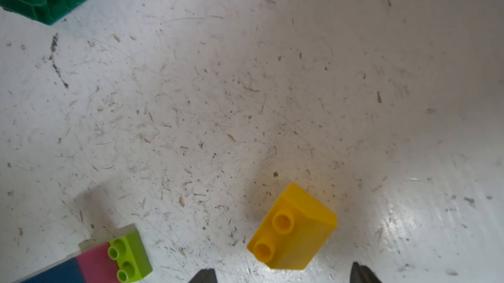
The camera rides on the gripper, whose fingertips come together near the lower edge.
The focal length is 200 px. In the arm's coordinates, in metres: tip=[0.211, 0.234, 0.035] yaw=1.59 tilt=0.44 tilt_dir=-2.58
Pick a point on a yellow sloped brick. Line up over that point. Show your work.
Yellow sloped brick: at (294, 230)
Where the gripper would land: (284, 273)
Gap right in the image ≈ 0.005 m
Gap up in the image ≈ 0.024 m
Image right, in the arm's axes = (cos(yaw), sin(yaw)) = (cos(1.59), sin(1.59)) = (-0.019, 1.000)
Image up, in the arm's axes = (-sin(yaw), cos(yaw)) = (-1.000, -0.019)
Move = gap right × image right + gap up × image up = 0.005 × (-0.019, 1.000) + 0.024 × (-1.000, -0.019) = (-0.024, 0.005) m
Target = tip + move = (0.211, 0.234) + (-0.024, 0.005) = (0.187, 0.239) m
Distance to move = √((-0.024)² + 0.005²) = 0.025 m
Lined up already (within 0.02 m)? 0.025 ≥ 0.02, so no
